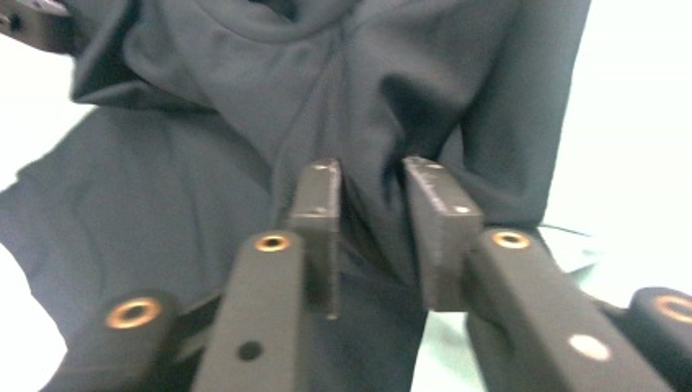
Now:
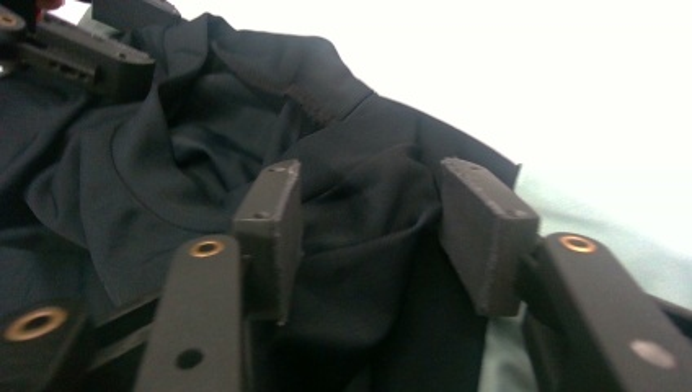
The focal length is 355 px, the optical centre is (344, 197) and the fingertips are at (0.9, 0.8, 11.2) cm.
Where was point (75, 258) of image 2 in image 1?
[158, 114]
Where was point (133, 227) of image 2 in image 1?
[223, 49]
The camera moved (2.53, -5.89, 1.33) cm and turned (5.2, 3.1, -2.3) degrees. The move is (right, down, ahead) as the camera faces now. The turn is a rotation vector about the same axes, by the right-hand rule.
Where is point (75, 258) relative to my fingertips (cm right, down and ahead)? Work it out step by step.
Same point in image 1: (158, 114)
Lens distortion: small
With the camera's turn undone = (158, 114) rotated by (-5.2, -3.1, 2.3) degrees = (139, 138)
Disparity in y = 138 - 258 = -120 px
Pixels from centre = 138 - 197 = -59 px
Depth = (focal length · move down - pixels from centre · move ahead) / disparity = (355 · (-5.89) - (-59) · 1.33) / (-120) = (-2090.95 - (-78.47)) / (-120) = -2012.48 / (-120) = 16.8 cm
Right of the camera = (x - centre x) · depth / focal length = (75 - 344) · 16.8 / 355 = -12.7 cm
Down from the camera = (y - centre y) · depth / focal length = (258 - 197) · 16.8 / 355 = 2.9 cm
From the fingertips = (right, down, depth) - fingertips = (-12.7, 2.9, 16.8) - (0.9, 0.8, 11.2) = (-13.6, 2.1, 5.6) cm
Between the fingers? no
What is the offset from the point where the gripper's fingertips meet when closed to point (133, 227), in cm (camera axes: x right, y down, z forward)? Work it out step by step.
Same point in image 1: (223, 49)
Lens distortion: small
With the camera's turn undone = (223, 49) rotated by (-5.2, -3.1, 2.3) degrees = (211, 78)
Disparity in y = 78 - 227 = -149 px
Pixels from centre = 78 - 197 = -119 px
Depth = (focal length · move down - pixels from centre · move ahead) / disparity = (355 · (-5.89) - (-119) · 1.33) / (-149) = (-2090.95 - (-158.27)) / (-149) = -1932.68 / (-149) = 13.0 cm
Right of the camera = (x - centre x) · depth / focal length = (133 - 344) · 13.0 / 355 = -7.7 cm
Down from the camera = (y - centre y) · depth / focal length = (227 - 197) · 13.0 / 355 = 1.1 cm
From the fingertips = (right, down, depth) - fingertips = (-7.7, 1.1, 13.0) - (0.9, 0.8, 11.2) = (-8.6, 0.3, 1.8) cm
Between the fingers? no
